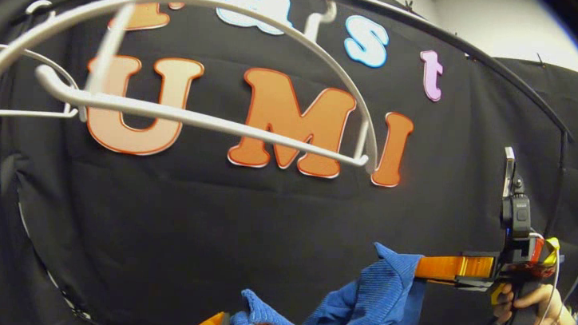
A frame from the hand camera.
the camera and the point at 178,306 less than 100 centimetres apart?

Yep.

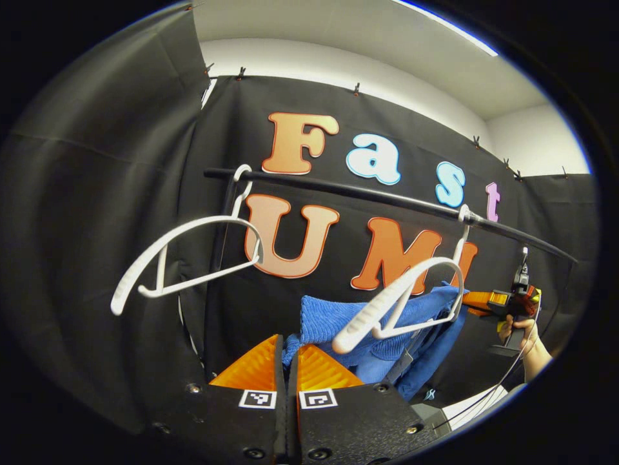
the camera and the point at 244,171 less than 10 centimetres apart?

Nope.

